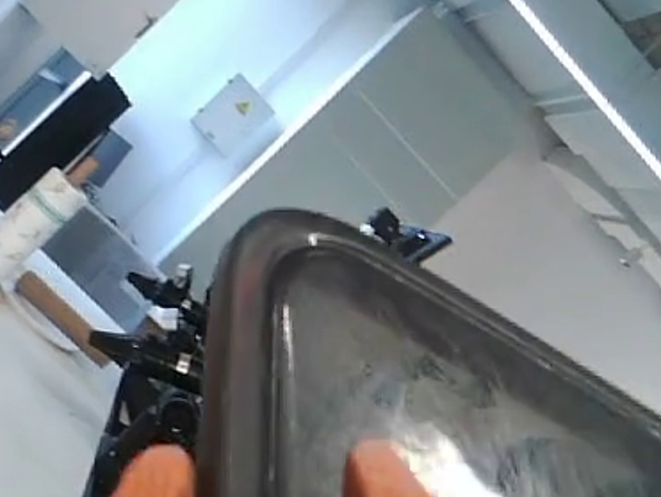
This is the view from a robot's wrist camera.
Question: Checking: how far is pixel column 590, row 150 from my camera right now?
Answer: around 5.80 metres

Question: Report the depth value at pixel column 510, row 218.
Answer: around 6.04 metres

Question: Tell me which of pixel column 303, row 91 and pixel column 93, row 236 is more distant from the lens.
Answer: pixel column 303, row 91

Question: What's the range from the camera to pixel column 29, row 305?
Answer: around 1.67 metres

Question: Estimate the distance that separates pixel column 93, row 236 and pixel column 303, row 91.
Answer: around 2.95 metres

Question: Less than 10 metres between the lens and pixel column 521, row 123? Write 1 for yes and 0 for no.
Answer: 1

Question: Where along the depth axis is pixel column 451, row 118, counting from the camera?
Answer: around 5.97 metres

